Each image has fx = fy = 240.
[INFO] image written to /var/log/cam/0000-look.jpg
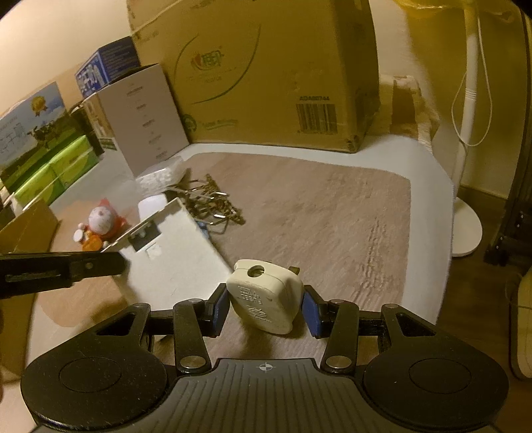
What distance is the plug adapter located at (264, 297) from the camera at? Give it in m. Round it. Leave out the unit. 0.12
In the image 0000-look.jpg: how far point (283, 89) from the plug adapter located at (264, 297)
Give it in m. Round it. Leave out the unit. 0.28
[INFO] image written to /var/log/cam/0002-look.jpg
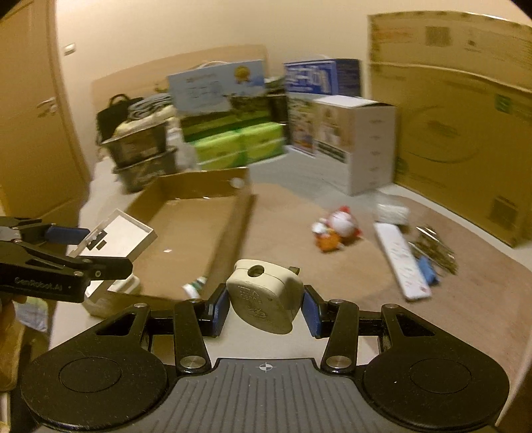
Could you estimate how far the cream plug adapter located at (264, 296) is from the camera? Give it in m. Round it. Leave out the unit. 0.12
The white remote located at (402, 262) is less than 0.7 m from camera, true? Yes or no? Yes
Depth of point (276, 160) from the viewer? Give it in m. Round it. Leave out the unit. 0.68
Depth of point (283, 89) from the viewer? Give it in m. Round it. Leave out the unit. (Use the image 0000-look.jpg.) 0.29
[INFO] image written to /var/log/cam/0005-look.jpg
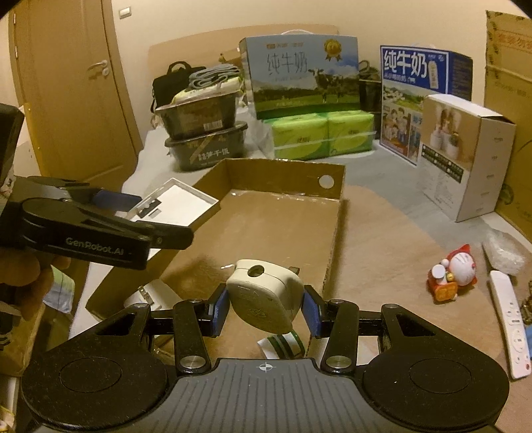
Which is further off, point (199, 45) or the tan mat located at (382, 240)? point (199, 45)
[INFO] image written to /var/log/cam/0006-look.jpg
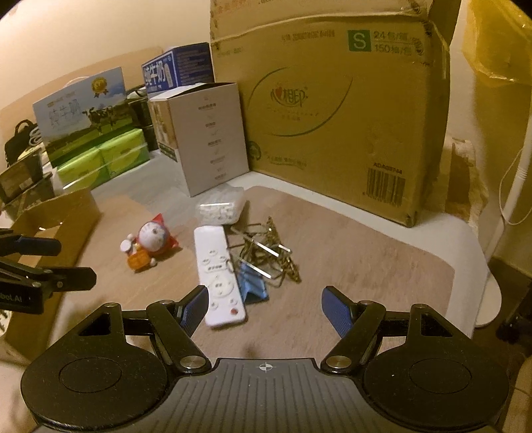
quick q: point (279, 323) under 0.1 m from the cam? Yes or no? No
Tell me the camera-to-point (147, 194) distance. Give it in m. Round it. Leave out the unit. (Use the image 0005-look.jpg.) 0.51
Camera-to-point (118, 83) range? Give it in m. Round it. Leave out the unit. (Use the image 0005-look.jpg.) 1.22
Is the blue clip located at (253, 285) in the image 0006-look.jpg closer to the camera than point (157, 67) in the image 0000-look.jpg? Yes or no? Yes
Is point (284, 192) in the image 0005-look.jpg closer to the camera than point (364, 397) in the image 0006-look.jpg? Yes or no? No
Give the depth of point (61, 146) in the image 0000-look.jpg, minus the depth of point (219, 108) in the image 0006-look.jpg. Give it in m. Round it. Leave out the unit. 0.11
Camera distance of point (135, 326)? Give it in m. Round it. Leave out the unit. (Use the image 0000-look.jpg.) 0.07
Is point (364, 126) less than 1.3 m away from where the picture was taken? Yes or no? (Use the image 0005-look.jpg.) Yes
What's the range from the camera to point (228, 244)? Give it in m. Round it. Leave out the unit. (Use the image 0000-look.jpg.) 0.24
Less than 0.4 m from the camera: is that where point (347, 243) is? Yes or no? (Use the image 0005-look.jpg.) Yes
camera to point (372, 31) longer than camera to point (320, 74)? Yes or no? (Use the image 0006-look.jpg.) No
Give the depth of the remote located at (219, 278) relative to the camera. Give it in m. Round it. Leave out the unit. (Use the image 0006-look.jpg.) 0.26
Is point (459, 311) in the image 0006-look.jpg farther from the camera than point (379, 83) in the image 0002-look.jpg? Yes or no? No
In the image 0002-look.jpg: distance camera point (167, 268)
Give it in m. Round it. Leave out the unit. 0.36
